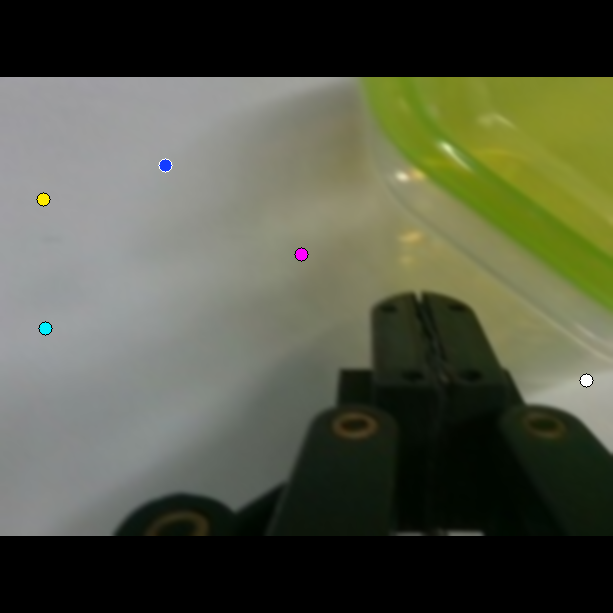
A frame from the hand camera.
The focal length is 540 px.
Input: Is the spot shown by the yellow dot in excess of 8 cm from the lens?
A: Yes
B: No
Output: A: Yes
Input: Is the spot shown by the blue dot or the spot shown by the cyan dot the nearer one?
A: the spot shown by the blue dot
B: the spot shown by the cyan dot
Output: B: the spot shown by the cyan dot
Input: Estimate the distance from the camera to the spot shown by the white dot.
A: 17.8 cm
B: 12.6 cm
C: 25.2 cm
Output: B: 12.6 cm
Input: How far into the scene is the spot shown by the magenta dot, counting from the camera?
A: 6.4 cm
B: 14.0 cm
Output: B: 14.0 cm
